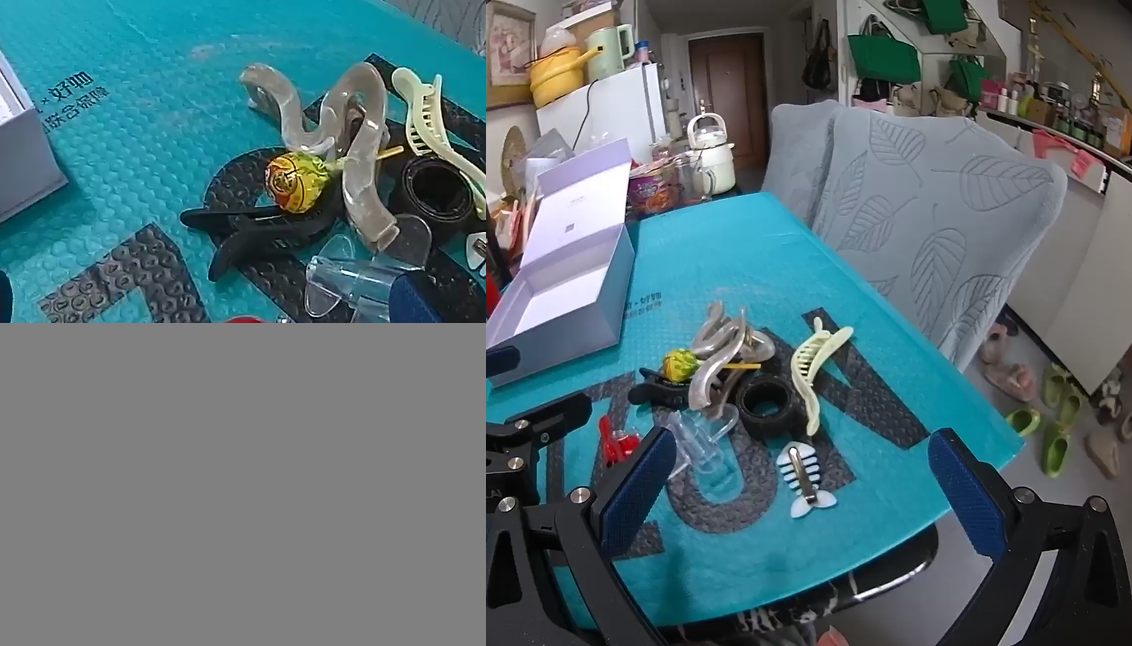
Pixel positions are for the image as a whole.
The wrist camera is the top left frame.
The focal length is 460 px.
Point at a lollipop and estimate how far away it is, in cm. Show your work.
Pixel: (299, 181)
Opposite edges: (264, 176), (325, 186)
Span in the image = √((325 − 264)² + (186 − 176)²) = 62 px
Real span ≈ 2.7 cm
Distance from the camera = focal length × real span / span in the image = 460 × 2.7 / 62 = 20.0 cm
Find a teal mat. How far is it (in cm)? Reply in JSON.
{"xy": [138, 51], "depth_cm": 31.2}
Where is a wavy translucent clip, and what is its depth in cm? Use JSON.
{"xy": [355, 132], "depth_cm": 21.7}
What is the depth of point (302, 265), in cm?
20.8
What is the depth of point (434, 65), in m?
0.296
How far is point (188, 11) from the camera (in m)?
0.344
